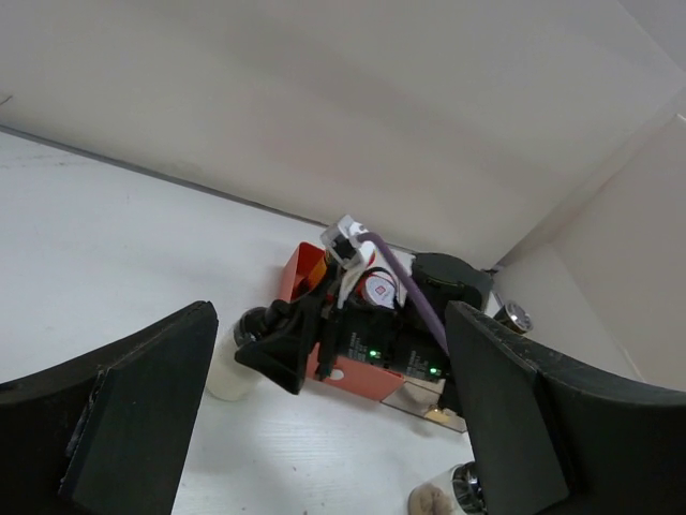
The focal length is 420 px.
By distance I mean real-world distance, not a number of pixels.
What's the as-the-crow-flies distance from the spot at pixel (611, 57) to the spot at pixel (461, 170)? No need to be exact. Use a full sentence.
The direct distance between the spot at pixel (611, 57) and the spot at pixel (461, 170) works out to 30 cm.

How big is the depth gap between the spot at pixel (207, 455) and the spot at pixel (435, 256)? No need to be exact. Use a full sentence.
Taking the spot at pixel (435, 256) as the reference, the spot at pixel (207, 455) is farther away by 6 cm.

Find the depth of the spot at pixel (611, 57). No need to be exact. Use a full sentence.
Looking through the camera, the spot at pixel (611, 57) is about 70 cm away.

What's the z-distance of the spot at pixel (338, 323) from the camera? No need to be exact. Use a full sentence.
From the viewpoint of this photo, the spot at pixel (338, 323) is 38 cm away.

